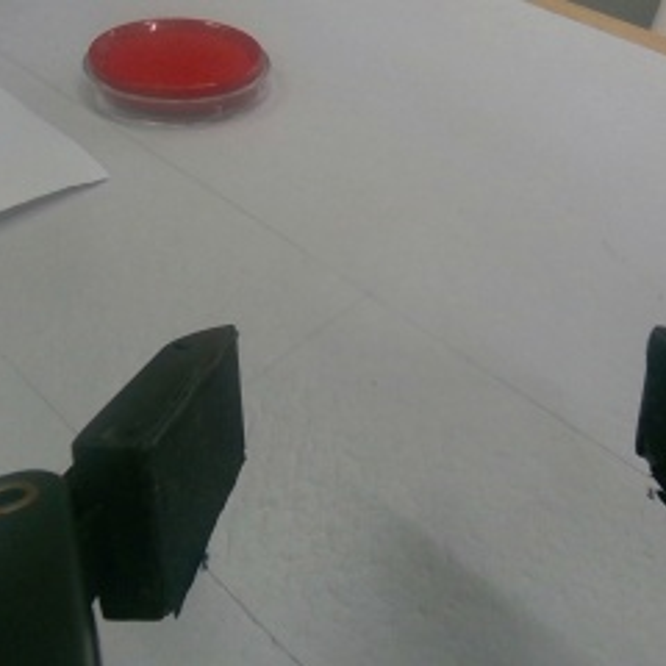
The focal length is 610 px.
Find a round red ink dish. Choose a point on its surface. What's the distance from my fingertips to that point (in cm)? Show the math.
Where the fingertips would meet: at (435, 367), depth ≈ 11.2 cm
Round red ink dish: at (178, 70), depth ≈ 26.0 cm
Ahead = object depth − fingertip depth = 26.0 − 11.2 = 14.8 cm
Right of the fingertips ≈ -9.9 cm
Down from the fingertips ≈ -12.0 cm
Total distance = √(ahead² + right² + down²) = √(14.8² + (-9.9)² + (-12.0)²) = 21.5 cm
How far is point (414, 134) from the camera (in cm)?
26.9
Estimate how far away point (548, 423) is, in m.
0.17
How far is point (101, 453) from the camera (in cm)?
6.5
